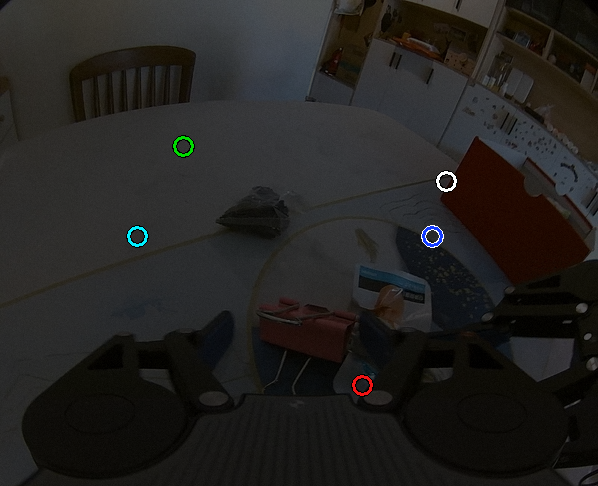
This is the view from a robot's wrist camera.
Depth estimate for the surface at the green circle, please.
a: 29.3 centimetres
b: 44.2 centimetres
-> a
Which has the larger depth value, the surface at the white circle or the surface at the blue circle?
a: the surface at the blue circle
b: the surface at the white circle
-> b
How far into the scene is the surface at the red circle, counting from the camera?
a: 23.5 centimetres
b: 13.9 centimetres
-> b
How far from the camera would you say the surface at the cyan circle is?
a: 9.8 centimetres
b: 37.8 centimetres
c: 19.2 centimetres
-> c
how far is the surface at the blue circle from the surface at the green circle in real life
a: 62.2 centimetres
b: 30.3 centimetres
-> b
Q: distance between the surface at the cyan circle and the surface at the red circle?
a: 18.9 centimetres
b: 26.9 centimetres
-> a
